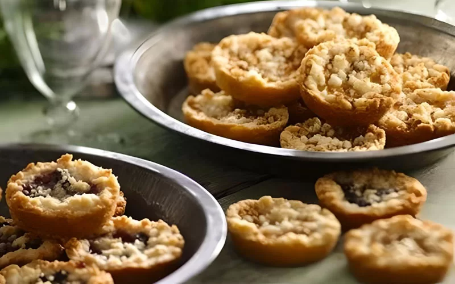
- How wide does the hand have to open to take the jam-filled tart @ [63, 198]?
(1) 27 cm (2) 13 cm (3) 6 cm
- (3)
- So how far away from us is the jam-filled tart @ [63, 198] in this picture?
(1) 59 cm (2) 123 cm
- (1)
